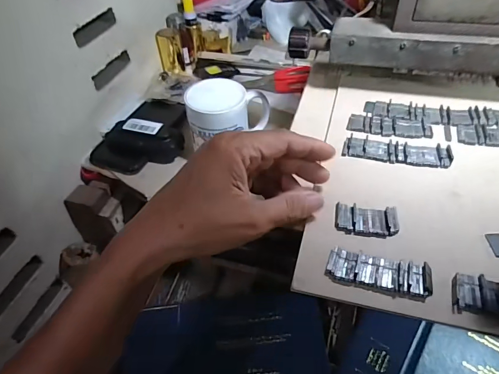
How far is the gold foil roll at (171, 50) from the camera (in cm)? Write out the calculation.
Opposite edges: (164, 27), (174, 74)
Real span ≈ 8.7 cm
Apparent span = √((174 − 164)² + (74 − 27)²) = 48 px
Focal length ≈ 340 px
Distance = focal length × real span ÷ apparent span = 340 × 8.7 ÷ 48 = 61.6 cm
